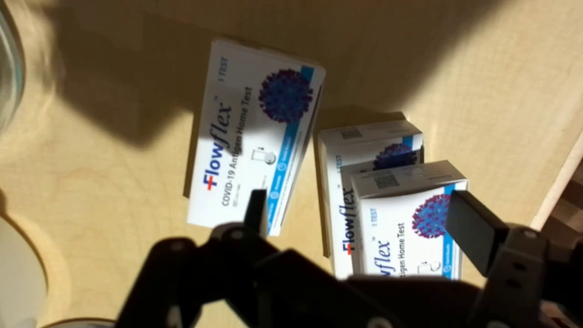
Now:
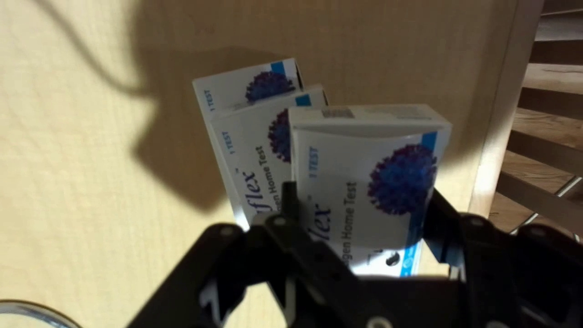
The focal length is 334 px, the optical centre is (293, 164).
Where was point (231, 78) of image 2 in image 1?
[363, 147]
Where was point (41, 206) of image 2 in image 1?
[134, 237]
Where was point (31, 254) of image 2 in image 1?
[116, 279]
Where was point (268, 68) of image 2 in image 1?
[399, 140]
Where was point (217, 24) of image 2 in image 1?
[343, 85]
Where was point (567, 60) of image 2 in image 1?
out of view
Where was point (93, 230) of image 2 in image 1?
hidden
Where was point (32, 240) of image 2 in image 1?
[119, 267]
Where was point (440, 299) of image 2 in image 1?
on the gripper
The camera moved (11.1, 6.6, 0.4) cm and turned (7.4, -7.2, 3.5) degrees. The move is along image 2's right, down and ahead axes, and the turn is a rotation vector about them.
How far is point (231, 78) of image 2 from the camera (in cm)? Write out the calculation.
Same point in image 1: (363, 147)
Lens distortion: small
Without the rotation = (363, 147) rotated by (-7.4, 7.2, -3.5) degrees = (408, 185)
Parallax in x = 408 − 231 = 177 px
Pixels from centre = 408 − 293 = 115 px
Depth = (focal length × move right − pixels from centre × move ahead) / parallax = (334 × 11.1 − 115 × 0.4) / 177 = (3707.4 − 46) / 177 = 3661.4 / 177 = 20.7 cm
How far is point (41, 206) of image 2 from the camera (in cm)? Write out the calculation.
Same point in image 1: (134, 237)
Lens distortion: small
Without the rotation = (134, 237) rotated by (-7.4, 7.2, -3.5) degrees = (184, 287)
Parallax in x = 184 − 41 = 143 px
Pixels from centre = 184 − 293 = -109 px
Depth = (focal length × move right − pixels from centre × move ahead) / parallax = (334 × 11.1 − (-109) × 0.4) / 143 = (3707.4 − (-43.6)) / 143 = 3751 / 143 = 26.2 cm
